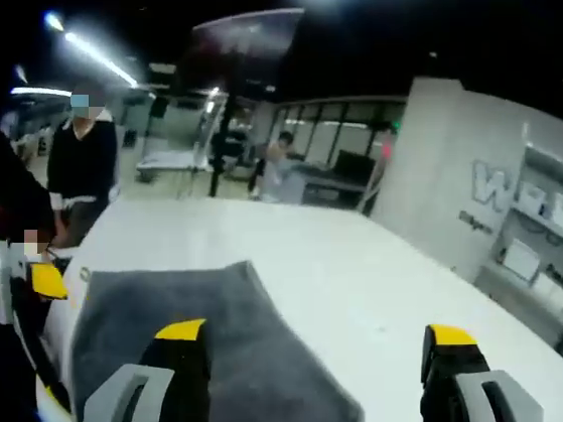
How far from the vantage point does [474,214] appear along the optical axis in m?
1.779

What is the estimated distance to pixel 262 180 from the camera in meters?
3.048

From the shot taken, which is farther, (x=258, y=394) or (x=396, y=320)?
(x=396, y=320)

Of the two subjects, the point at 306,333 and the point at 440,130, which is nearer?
the point at 306,333

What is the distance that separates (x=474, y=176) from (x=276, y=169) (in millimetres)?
2600

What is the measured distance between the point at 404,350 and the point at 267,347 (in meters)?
0.241

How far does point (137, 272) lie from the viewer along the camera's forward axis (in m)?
0.312

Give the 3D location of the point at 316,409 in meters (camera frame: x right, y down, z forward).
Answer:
(0.031, 0.226, 0.163)

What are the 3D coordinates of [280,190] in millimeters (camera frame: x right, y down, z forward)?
(-14, -256, 2715)

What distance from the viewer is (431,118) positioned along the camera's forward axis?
2.289m

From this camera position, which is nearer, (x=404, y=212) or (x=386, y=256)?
(x=386, y=256)

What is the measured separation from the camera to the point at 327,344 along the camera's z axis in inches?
10.90

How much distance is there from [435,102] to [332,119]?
2.729 meters

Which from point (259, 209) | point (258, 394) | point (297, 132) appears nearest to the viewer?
point (258, 394)

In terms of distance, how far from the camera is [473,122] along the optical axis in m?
1.755

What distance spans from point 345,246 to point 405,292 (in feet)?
0.843

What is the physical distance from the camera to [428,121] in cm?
233.5

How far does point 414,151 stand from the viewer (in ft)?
8.325

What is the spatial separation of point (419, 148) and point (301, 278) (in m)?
2.960

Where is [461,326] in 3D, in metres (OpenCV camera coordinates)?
(0.436, 0.281, 0.324)

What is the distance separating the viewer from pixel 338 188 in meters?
2.712

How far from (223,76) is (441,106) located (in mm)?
3023

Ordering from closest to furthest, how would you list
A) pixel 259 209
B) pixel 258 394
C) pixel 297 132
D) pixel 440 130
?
pixel 258 394
pixel 259 209
pixel 440 130
pixel 297 132
